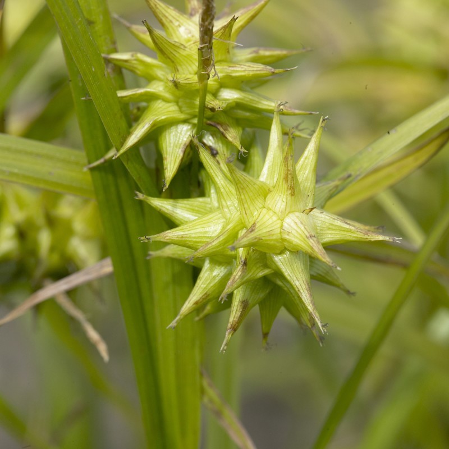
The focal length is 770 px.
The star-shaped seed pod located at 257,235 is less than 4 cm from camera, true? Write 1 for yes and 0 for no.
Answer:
0
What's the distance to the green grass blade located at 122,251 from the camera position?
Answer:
That's 9.7 cm.
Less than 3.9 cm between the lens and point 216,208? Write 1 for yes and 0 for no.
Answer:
0
